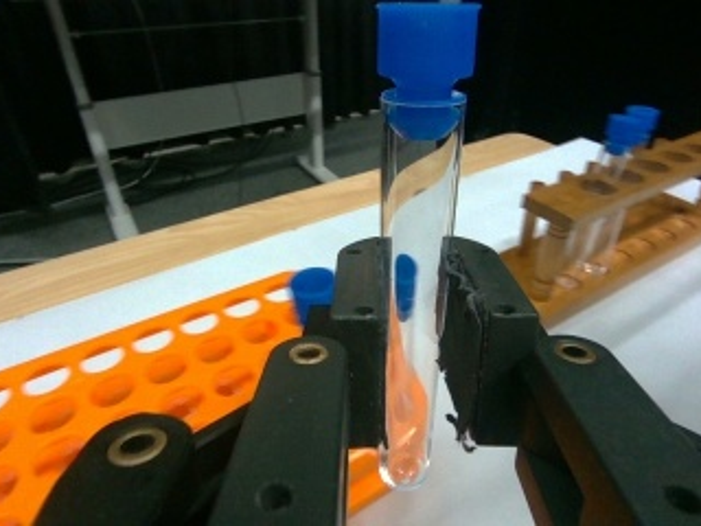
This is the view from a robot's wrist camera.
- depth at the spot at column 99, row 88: 1.67 m.
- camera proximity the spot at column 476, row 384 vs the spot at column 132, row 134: The spot at column 476, row 384.
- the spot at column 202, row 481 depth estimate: 0.07 m.
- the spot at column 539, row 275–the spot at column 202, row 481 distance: 0.27 m.
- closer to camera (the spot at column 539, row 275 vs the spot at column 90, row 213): The spot at column 539, row 275.
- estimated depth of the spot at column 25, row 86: 1.74 m.
